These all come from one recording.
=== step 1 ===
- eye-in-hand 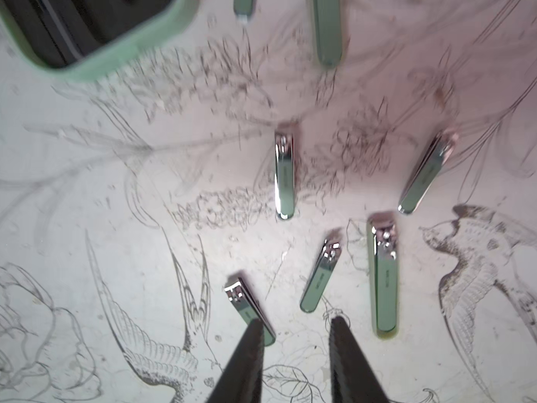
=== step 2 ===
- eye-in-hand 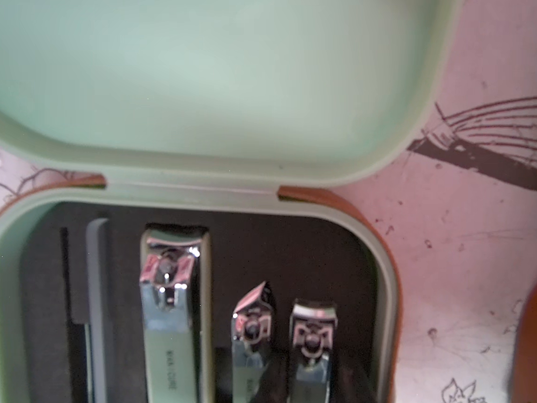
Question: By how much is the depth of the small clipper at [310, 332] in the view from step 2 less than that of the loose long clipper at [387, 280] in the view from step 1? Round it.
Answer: 9 centimetres

